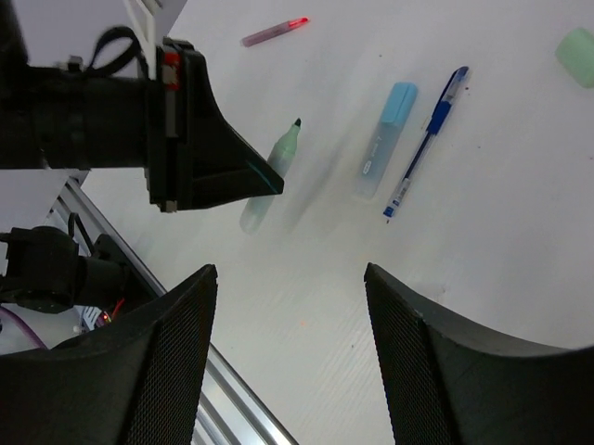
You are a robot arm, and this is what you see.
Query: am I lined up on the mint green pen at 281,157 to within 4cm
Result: no
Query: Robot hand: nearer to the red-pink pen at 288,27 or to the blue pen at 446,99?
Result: blue pen
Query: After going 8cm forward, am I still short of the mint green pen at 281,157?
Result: yes
